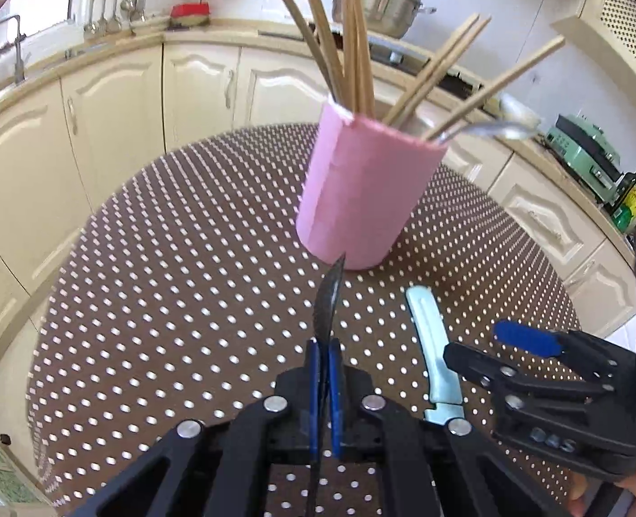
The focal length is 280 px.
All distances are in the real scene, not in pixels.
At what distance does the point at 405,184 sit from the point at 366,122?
43 mm

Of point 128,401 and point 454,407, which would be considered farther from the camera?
point 454,407

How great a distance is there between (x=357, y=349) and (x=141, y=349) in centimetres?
13.4

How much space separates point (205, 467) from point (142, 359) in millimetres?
101

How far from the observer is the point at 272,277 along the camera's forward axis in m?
0.189

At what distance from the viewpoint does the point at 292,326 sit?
16.8cm

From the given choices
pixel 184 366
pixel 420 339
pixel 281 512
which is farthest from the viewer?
pixel 420 339

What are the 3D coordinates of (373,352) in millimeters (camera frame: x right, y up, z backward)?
(36, -60, -168)

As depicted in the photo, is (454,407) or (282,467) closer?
(282,467)

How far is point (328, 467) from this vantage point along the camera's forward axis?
0.117m

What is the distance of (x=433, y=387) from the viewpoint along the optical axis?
6.12 inches

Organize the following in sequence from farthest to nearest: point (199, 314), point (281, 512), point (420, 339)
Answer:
point (420, 339) > point (199, 314) > point (281, 512)

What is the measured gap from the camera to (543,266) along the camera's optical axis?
299 millimetres

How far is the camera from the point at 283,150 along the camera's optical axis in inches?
11.96

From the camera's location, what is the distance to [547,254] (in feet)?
2.071

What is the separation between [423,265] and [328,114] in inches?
5.90

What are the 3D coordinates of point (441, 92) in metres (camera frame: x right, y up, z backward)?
(0.295, 0.406, -0.534)

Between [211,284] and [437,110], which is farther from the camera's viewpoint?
[437,110]

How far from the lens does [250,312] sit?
17.0 centimetres

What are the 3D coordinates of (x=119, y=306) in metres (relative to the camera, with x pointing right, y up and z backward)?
(-0.130, -0.029, -0.145)

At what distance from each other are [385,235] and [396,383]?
0.098 metres

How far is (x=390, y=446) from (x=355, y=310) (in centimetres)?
12.9

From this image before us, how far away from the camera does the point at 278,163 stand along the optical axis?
0.283m
